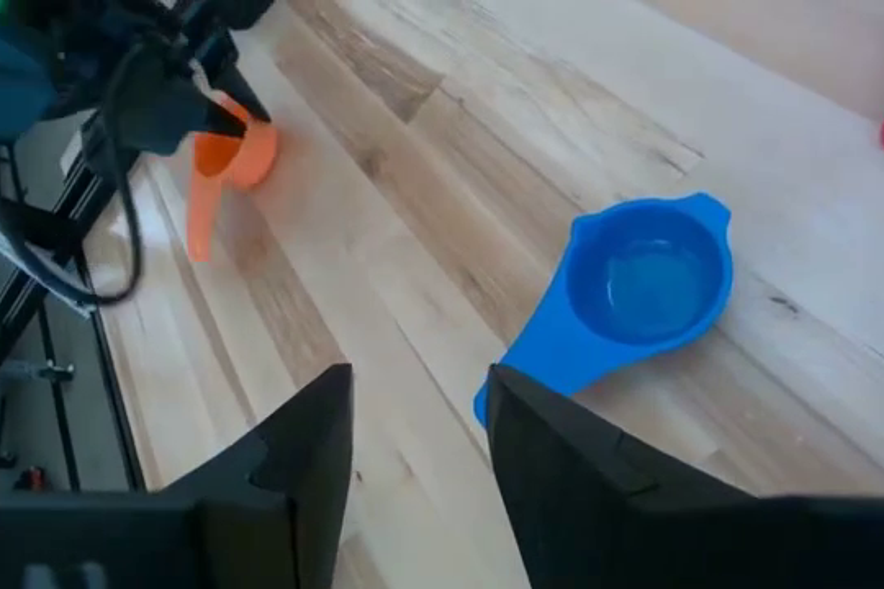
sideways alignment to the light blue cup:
Right by 0.113 m.
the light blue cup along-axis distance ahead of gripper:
0.137 m.
